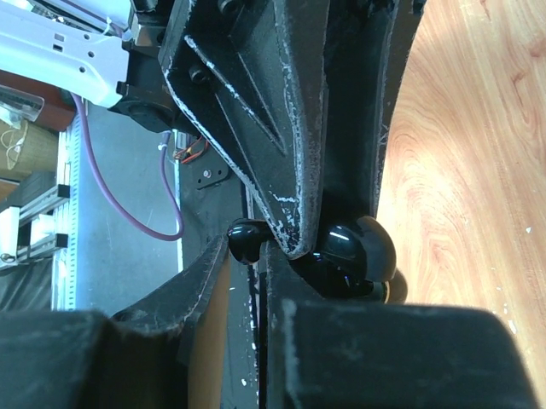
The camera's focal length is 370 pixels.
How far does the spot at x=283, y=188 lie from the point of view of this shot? 119 mm
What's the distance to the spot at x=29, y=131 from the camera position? 2823 mm
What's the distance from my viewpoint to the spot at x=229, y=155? 130 mm
